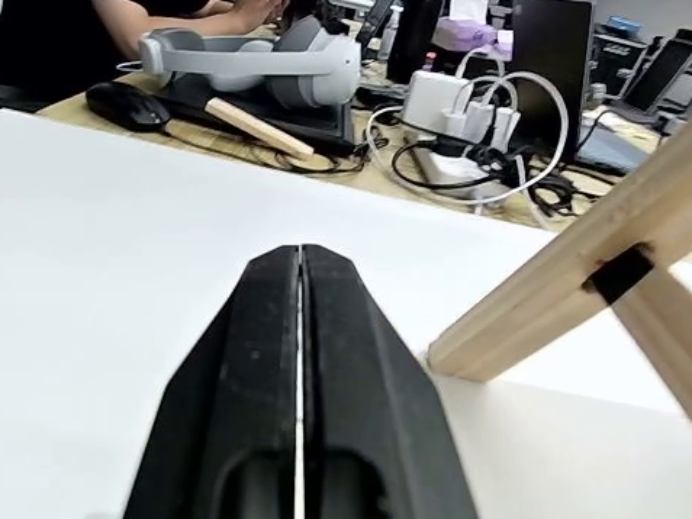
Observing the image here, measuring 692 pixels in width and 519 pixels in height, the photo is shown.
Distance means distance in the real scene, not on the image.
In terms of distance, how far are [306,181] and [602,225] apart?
345mm

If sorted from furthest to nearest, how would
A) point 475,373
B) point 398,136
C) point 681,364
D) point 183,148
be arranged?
point 398,136 → point 183,148 → point 475,373 → point 681,364

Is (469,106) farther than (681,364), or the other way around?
(469,106)

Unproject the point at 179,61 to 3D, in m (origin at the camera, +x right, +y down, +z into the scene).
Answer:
(-0.216, -0.257, 0.545)

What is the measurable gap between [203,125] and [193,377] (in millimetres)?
544

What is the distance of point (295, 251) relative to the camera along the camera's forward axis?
9.0cm

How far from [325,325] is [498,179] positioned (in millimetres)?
508

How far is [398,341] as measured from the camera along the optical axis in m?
0.07

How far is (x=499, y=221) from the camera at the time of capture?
519 mm

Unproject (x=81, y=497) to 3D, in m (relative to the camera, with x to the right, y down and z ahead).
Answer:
(-0.107, 0.097, 0.171)

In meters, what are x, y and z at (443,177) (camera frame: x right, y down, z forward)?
(0.116, -0.099, 0.538)

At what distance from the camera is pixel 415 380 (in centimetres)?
6.3

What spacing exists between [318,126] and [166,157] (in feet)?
0.66

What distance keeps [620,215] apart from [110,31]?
95.0 cm

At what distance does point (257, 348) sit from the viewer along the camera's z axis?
6.2cm

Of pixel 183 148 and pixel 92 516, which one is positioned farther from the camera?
pixel 183 148

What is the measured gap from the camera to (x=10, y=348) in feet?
0.71

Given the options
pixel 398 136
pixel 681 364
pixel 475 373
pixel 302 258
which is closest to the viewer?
pixel 302 258

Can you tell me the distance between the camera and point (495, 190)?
1.736ft

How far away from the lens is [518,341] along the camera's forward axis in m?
0.24

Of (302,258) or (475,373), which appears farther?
(475,373)

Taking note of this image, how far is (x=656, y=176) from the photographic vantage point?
0.555 feet
